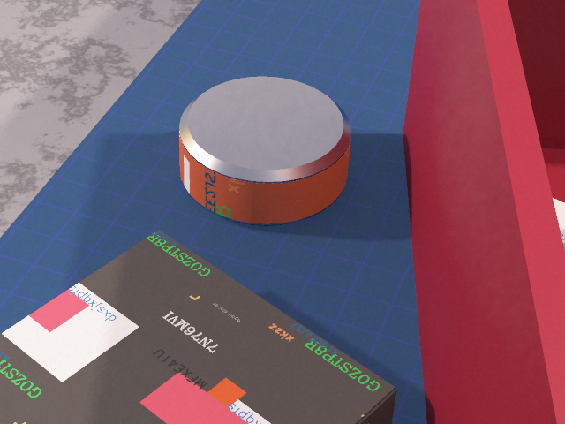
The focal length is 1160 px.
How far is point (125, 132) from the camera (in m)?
0.619
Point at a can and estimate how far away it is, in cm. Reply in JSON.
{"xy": [264, 150], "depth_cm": 55.5}
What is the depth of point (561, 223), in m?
0.518
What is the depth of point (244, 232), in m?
0.563
